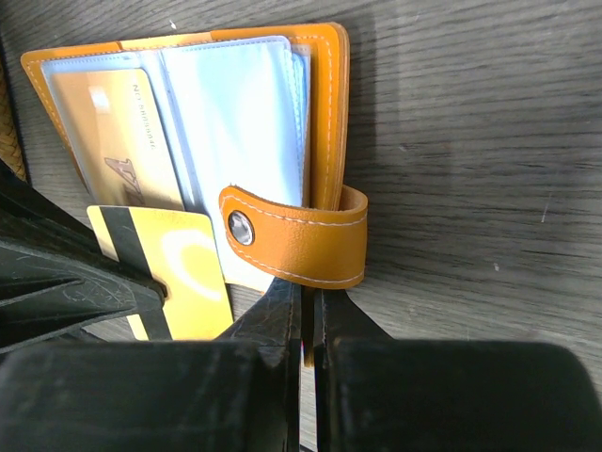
Verify: the spot at pixel (146,83) has smaller depth from the camera than the yellow dark-striped credit card near (182,273). Yes
How far away from the viewer does the gold card near (118,141) sit? Roughly is fine. I'd say 17 centimeters.
the spot at pixel (21,120) further than 10 centimeters from cam Yes
how far the gold card near (118,141) from the spot at pixel (21,120)
Roughly is fine. roughly 14 centimeters
Give the depth of the spot at pixel (596,259) relative to the camera. Roughly is fine. Close to 9 centimeters.
Find the depth of the spot at pixel (391,246). Roughly is fine. The depth is 13 centimeters.
Say the depth of the spot at pixel (29,198). Roughly is fine. Around 18 centimeters.
